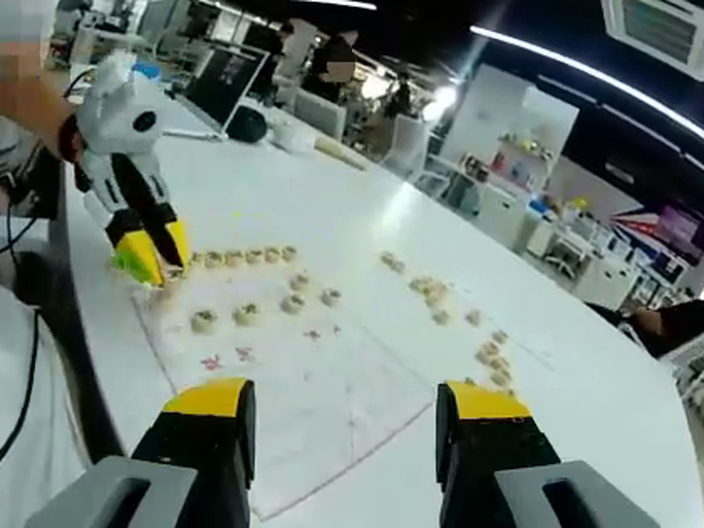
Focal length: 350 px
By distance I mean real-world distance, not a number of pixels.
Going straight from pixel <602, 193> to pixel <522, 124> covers 1.93 meters.
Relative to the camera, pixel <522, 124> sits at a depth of 3.70 meters.
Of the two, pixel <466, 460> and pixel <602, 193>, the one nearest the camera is pixel <466, 460>.
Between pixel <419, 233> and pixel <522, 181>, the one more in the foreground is pixel <419, 233>.
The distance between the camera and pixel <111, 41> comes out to 3.55 meters.
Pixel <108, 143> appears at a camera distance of 0.24 meters.
